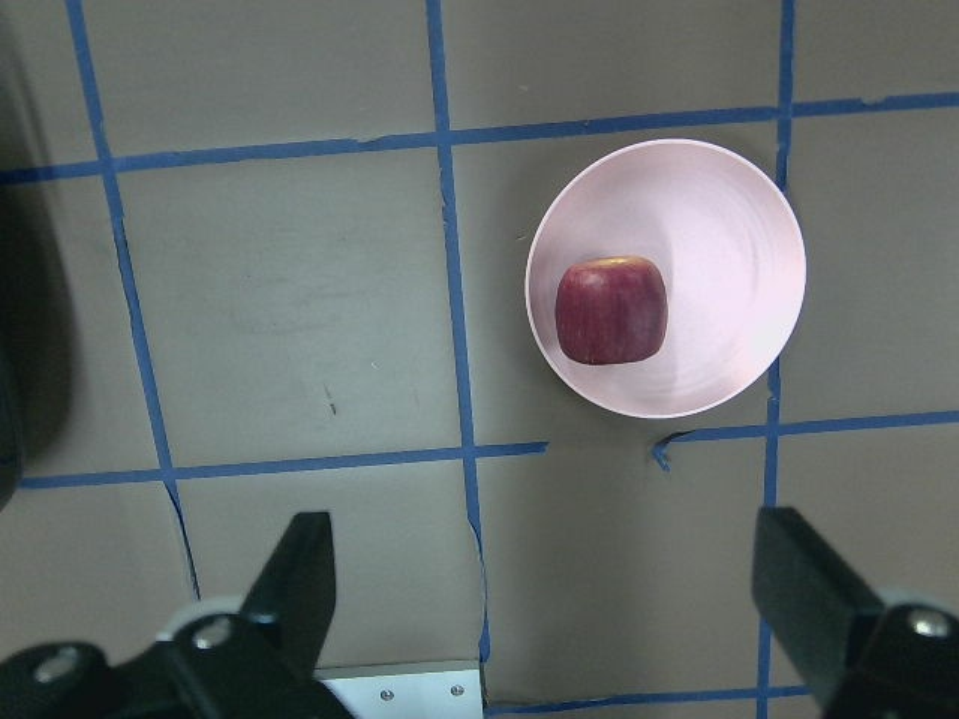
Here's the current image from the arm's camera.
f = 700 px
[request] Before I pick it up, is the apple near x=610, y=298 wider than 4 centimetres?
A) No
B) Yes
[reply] B
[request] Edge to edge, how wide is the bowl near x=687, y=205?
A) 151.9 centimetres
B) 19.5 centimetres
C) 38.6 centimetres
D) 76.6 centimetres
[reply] B
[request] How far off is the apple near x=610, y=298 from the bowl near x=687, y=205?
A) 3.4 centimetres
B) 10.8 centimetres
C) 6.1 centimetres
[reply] B
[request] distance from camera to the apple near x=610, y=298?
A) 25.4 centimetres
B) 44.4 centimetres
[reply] B
